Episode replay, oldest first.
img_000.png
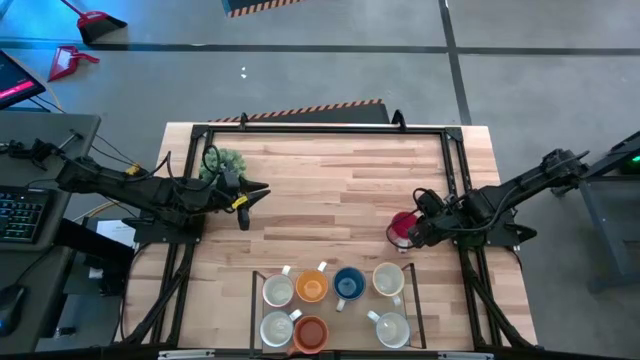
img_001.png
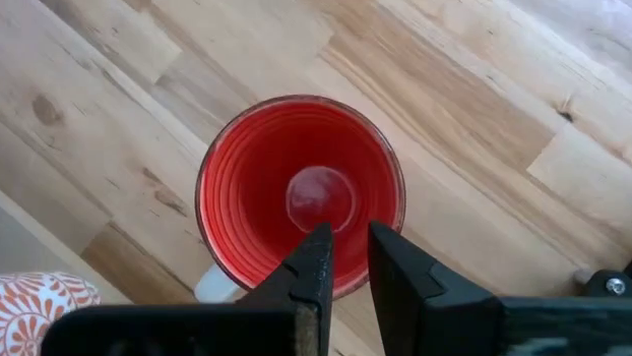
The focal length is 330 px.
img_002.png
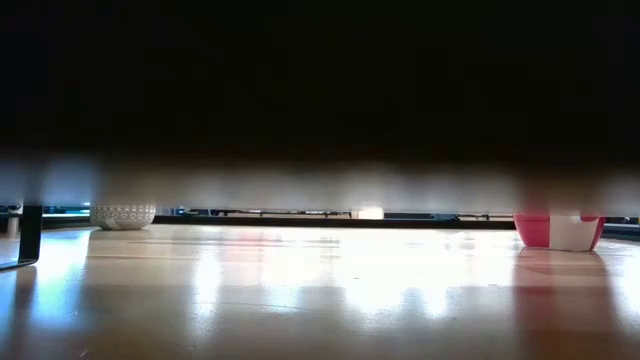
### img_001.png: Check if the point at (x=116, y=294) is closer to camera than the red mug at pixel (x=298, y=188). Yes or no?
no

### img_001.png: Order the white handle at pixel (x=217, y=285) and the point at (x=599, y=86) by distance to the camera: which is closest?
the white handle at pixel (x=217, y=285)

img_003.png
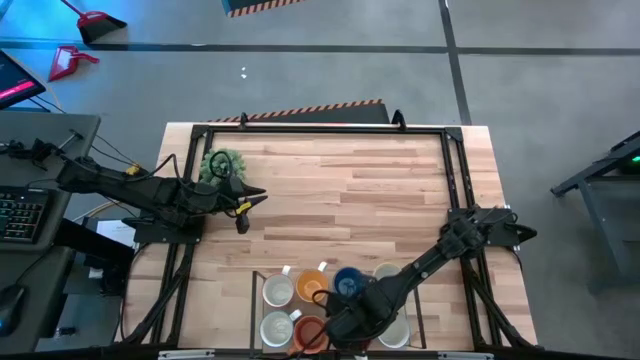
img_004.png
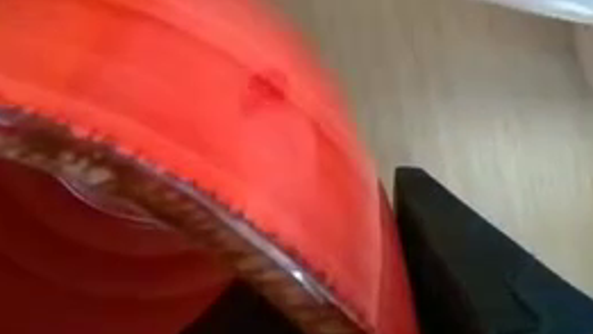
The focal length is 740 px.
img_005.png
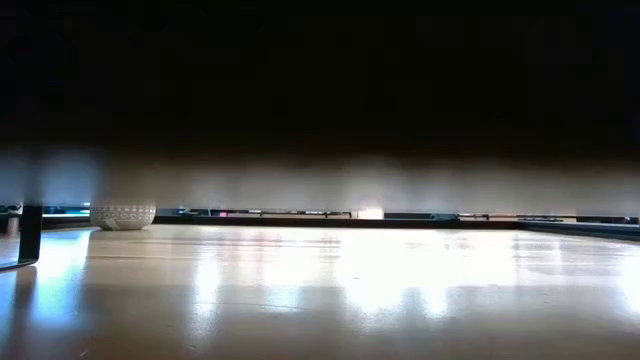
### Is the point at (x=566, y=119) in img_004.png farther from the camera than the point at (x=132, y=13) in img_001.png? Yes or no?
no

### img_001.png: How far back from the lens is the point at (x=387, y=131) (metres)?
approximately 0.24 metres

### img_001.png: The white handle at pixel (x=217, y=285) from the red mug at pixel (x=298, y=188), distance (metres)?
approximately 0.07 metres

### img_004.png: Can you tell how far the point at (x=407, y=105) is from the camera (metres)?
approximately 0.19 metres

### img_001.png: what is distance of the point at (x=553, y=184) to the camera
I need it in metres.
approximately 0.22 metres

